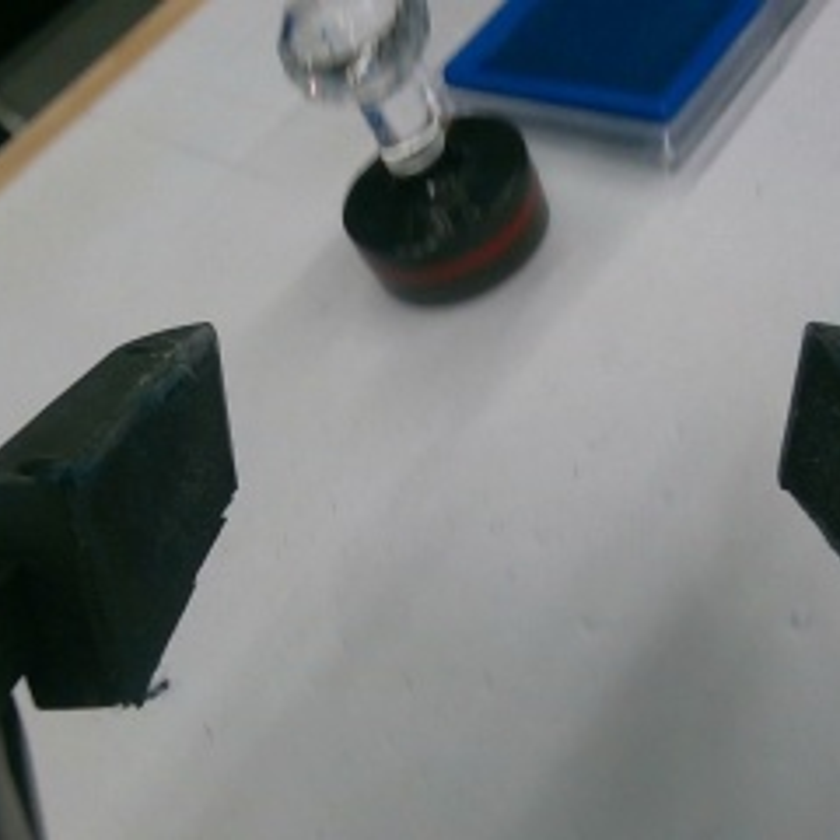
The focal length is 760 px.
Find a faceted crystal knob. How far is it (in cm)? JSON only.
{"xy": [351, 43], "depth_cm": 15.8}
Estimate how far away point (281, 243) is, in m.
0.25
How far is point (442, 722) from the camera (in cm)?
14.6
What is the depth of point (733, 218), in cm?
18.6
